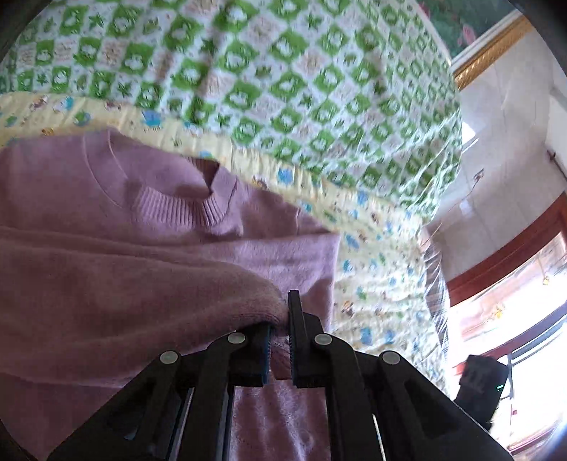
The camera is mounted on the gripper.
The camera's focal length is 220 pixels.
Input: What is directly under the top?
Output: A pale yellow patterned cloth
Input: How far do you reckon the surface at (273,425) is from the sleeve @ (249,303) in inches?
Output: Around 7.3 inches.
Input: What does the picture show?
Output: A black gripper is at a mauve long-sleeved top with one sleeve folded across it, lying on patterned fabric.
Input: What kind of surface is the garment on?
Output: It is on a surface covered with patterned cloth.
